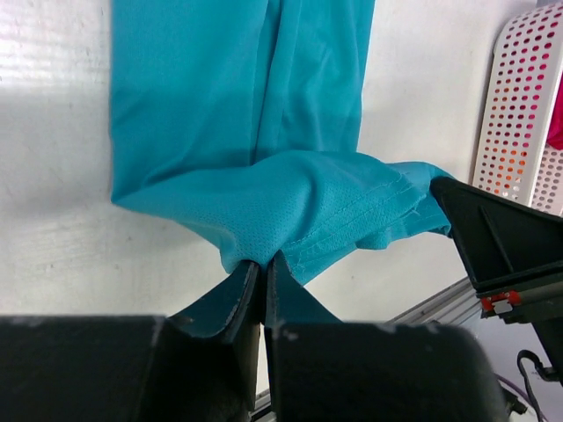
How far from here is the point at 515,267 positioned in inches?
8.62

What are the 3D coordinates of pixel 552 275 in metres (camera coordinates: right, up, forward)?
(0.159, -0.035, 0.199)

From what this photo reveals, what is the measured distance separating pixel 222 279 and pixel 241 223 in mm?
146

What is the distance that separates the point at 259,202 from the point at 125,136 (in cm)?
10.5

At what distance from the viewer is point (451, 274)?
0.574 metres

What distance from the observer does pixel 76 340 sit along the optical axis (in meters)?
0.032

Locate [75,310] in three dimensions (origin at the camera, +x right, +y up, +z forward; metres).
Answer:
(-0.130, -0.061, 0.217)

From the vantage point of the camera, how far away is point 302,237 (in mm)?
158

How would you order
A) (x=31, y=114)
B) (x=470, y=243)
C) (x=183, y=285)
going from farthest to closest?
(x=183, y=285)
(x=470, y=243)
(x=31, y=114)

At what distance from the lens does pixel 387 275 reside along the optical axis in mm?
446

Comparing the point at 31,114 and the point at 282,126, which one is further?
the point at 282,126

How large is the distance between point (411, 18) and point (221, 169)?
0.274 metres

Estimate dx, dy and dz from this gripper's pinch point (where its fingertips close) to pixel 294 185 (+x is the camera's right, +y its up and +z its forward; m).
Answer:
(0.012, 0.031, 0.019)

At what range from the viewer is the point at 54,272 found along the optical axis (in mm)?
204

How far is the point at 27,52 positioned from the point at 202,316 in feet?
0.588

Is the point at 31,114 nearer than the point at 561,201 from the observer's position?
Yes

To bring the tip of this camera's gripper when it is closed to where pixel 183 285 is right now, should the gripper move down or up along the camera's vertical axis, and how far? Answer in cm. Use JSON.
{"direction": "down", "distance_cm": 3.6}

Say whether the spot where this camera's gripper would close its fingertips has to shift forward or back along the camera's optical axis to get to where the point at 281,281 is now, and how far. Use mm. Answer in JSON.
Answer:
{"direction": "back", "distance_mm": 47}

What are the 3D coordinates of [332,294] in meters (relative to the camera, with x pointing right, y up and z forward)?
(0.059, -0.089, 0.384)

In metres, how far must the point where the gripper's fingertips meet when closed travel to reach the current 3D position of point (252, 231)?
0.013

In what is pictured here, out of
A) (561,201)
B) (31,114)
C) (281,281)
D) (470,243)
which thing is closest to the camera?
(281,281)

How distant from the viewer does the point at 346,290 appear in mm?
396

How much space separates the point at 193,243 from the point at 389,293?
0.303 m

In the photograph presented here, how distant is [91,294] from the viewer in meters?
0.221

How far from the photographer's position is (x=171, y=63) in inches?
8.34

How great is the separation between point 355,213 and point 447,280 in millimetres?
471

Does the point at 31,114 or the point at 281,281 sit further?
the point at 31,114
